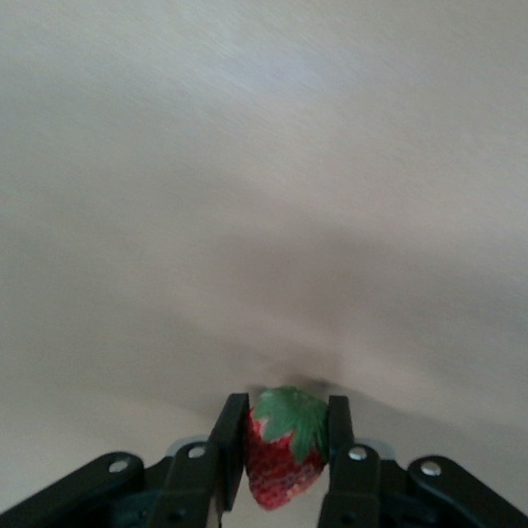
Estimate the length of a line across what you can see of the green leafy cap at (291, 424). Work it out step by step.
Actual span ≈ 1.9 cm
Endpoints: (266, 424), (326, 424)
Span in the image = 326 - 266 = 60 px
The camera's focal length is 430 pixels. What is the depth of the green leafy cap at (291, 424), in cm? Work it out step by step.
Depth = focal length * actual span / span in the image = 430 * 1.9 / 60 = 13.6 cm
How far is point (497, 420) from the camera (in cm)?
15.9
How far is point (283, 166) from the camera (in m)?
0.15
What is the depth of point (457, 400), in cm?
15.9
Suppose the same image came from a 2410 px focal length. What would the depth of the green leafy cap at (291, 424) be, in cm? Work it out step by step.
Depth = focal length * actual span / span in the image = 2410 * 1.9 / 60 = 76.3 cm
